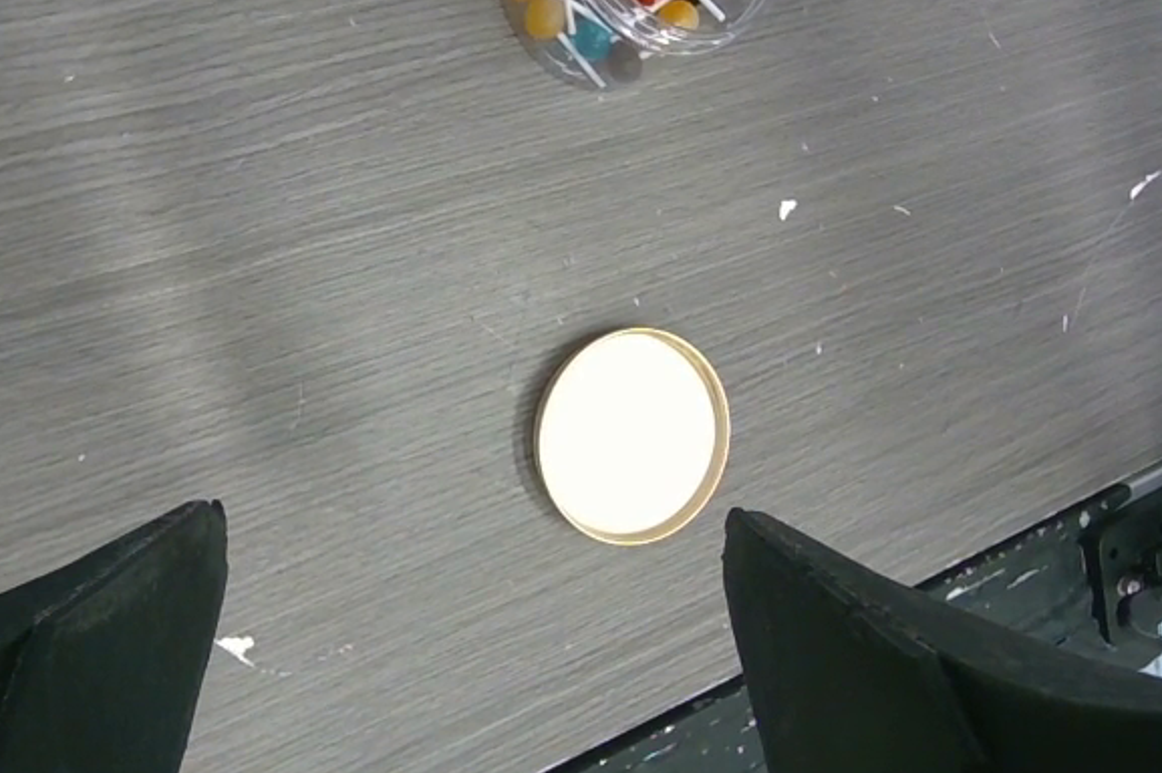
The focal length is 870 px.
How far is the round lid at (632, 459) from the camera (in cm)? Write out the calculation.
Physical span ≈ 8.7 cm
Edge pixels: (632, 329), (632, 544)
Apparent span = 544 - 329 = 215 px
Distance from the camera = focal length * physical span / apparent span = 870 * 8.7 / 215 = 35.2 cm
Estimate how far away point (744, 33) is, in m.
0.353
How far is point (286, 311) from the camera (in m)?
0.297
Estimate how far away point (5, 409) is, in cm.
26.8
